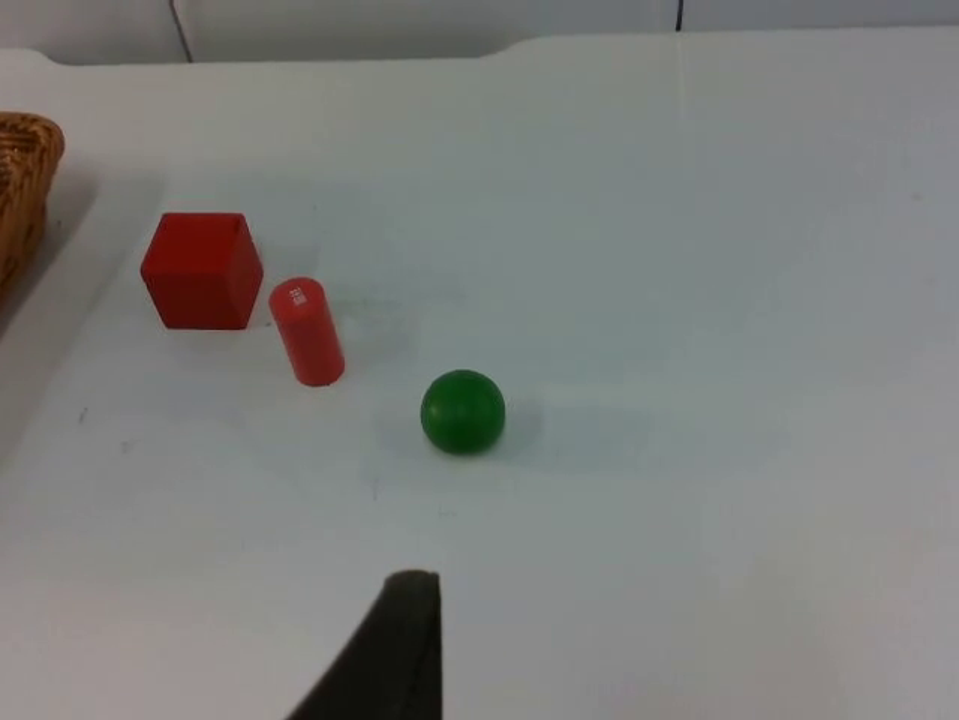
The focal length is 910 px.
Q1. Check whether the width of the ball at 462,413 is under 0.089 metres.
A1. yes

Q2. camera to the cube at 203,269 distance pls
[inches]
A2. Around 19.9 inches.

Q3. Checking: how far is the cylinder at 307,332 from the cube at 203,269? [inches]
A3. It comes to 3.0 inches.

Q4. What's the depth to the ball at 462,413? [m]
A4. Somewhere near 0.453 metres.

